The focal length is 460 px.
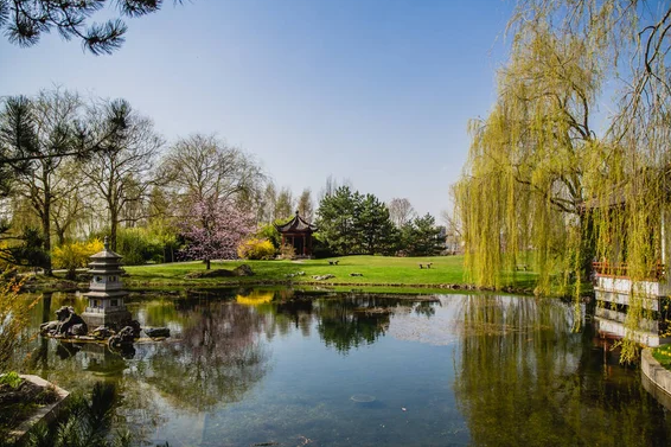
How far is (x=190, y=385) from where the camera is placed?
7.13 meters

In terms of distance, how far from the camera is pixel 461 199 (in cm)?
1466

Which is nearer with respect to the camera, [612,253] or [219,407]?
[219,407]

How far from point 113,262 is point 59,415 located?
6321mm

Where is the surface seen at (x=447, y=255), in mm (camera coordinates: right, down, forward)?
(9632, 2758, 39175)

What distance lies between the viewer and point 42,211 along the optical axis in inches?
829

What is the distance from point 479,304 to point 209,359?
1075 centimetres

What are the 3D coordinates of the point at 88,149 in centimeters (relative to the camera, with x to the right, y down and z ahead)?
(-225, -67, 419)

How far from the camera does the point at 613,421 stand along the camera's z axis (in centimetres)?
574

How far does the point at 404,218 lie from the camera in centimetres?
5991

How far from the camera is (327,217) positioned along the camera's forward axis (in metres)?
39.2

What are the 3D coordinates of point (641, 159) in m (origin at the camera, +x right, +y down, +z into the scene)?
(3.63, -0.76, 5.40)

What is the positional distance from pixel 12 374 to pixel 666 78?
8.58 metres

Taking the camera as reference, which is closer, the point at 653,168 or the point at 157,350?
the point at 653,168

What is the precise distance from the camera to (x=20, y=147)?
3938 mm

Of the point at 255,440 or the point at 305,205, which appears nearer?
the point at 255,440

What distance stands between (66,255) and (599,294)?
21611 millimetres

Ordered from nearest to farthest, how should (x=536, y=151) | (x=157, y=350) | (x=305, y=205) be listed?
(x=157, y=350) → (x=536, y=151) → (x=305, y=205)

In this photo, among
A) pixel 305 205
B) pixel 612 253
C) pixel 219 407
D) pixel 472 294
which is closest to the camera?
pixel 219 407

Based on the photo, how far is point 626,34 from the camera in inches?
207

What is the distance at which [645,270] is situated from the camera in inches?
242

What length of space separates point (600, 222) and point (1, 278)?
8.09 m

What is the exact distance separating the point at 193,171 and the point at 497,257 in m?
23.0
